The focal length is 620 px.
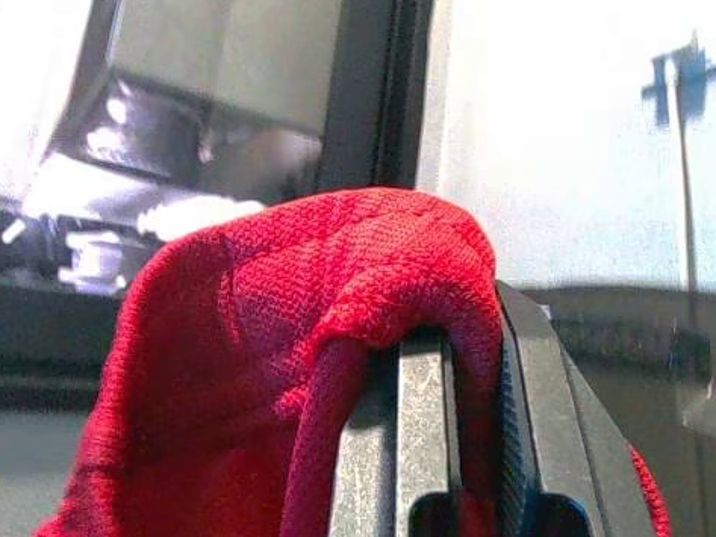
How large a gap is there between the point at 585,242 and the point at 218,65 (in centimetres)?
44.1

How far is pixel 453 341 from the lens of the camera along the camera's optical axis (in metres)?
0.080

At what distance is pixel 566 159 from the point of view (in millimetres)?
551

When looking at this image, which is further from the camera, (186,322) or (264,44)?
(264,44)

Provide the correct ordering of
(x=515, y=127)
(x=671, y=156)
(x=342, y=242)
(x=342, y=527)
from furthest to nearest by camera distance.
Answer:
1. (x=515, y=127)
2. (x=671, y=156)
3. (x=342, y=242)
4. (x=342, y=527)

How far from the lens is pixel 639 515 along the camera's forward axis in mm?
64

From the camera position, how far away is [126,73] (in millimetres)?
634

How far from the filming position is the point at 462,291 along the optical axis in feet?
0.256

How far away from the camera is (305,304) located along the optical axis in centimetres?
9.4

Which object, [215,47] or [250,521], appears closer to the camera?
[250,521]

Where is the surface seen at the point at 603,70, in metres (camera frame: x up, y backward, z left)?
(0.177, -0.520, -0.220)

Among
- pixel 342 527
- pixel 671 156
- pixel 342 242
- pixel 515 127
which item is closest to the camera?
pixel 342 527

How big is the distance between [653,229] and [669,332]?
0.180m

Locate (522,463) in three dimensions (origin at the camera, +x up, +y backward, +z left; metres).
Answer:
(-0.022, -0.069, -0.019)

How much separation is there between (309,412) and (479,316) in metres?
0.025

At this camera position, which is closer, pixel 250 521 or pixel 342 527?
pixel 342 527

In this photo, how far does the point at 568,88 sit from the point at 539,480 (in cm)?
56.2

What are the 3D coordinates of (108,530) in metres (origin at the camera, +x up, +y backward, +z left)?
(-0.039, -0.096, 0.037)

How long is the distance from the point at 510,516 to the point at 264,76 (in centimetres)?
68.5

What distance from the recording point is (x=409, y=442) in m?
0.069

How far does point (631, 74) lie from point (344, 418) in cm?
50.3

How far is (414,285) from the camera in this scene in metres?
0.078

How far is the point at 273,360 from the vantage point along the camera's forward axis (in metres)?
0.098
